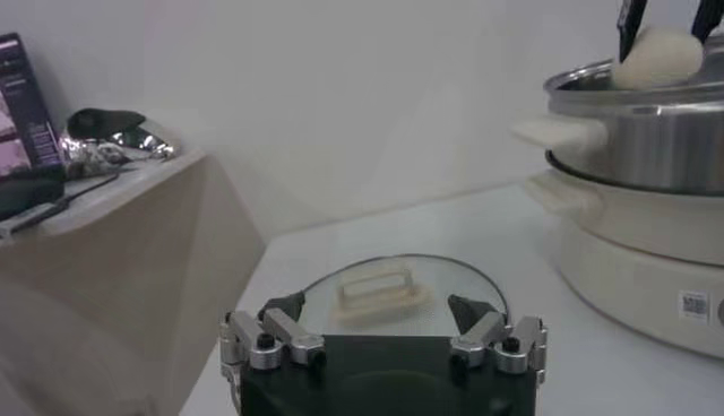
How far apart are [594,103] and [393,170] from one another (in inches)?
17.25

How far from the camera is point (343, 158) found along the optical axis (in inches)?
27.27

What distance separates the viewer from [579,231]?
0.354 m

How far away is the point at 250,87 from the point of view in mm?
644

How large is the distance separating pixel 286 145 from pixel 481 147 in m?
0.357

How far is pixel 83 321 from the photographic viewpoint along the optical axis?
82.6 cm

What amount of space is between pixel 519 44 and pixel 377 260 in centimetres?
43.0

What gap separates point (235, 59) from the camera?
62.7 cm

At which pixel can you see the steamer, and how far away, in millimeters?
(645, 141), 258 millimeters

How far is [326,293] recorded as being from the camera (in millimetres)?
502

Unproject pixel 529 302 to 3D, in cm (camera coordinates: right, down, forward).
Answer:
(18.2, 10.2, 40.6)

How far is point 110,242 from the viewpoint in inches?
29.72

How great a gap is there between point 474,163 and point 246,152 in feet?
1.395

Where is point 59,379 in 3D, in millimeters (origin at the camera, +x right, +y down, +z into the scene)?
(-731, 408, 885)

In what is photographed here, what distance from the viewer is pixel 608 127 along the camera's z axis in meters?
0.275

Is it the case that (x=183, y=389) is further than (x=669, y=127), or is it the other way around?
(x=183, y=389)

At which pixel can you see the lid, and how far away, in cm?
[385, 296], 41.8 cm

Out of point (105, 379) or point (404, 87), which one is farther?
point (105, 379)

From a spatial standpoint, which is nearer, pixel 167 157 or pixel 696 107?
pixel 696 107
